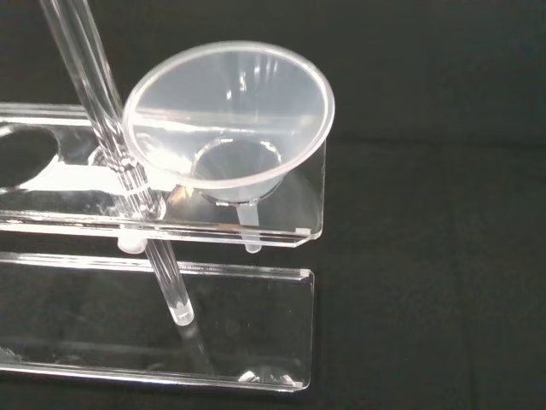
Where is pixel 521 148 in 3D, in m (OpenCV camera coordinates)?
(0.239, -0.056, 0.511)

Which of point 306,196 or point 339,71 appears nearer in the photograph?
point 306,196

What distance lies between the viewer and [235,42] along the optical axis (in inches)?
9.95

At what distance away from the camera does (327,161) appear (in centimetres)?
50.5

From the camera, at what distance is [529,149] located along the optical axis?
1.673 ft

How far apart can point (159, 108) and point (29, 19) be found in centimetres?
51.9

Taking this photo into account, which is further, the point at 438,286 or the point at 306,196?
the point at 438,286

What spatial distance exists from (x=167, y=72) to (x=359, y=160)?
0.965 feet

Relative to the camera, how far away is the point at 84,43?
0.656 feet

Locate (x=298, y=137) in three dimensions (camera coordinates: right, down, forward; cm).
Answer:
(1.0, -3.1, 23.7)

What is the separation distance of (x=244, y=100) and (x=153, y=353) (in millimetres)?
221

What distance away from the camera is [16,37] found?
2.071 feet

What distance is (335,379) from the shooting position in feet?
1.234

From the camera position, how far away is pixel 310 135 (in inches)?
8.79

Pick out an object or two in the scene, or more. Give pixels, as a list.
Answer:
- thin clear post [110,145]

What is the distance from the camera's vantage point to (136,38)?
2.057 feet

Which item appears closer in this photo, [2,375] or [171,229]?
[171,229]
